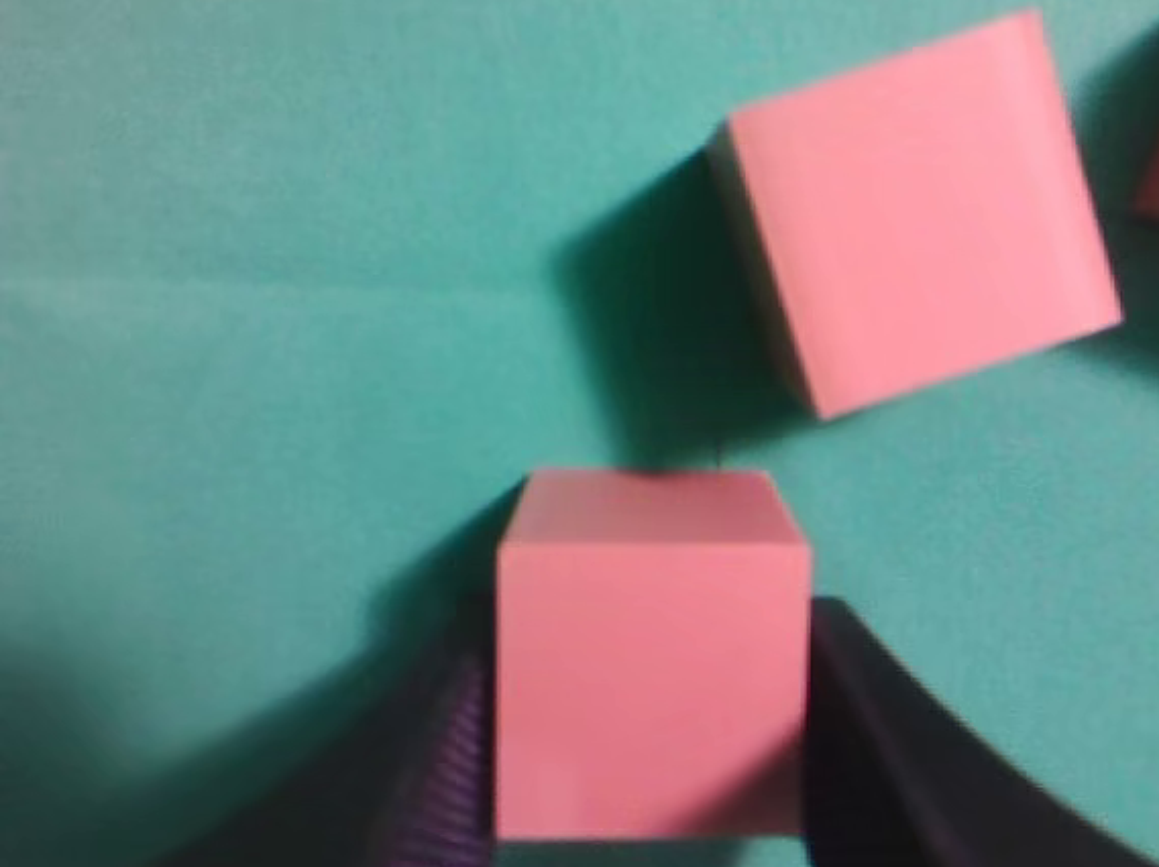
The pink-topped cube at pixel (654, 593) width?
3.0cm
Give the depth of the pink-topped cube at pixel (654, 593) relative to the camera.
9.8cm
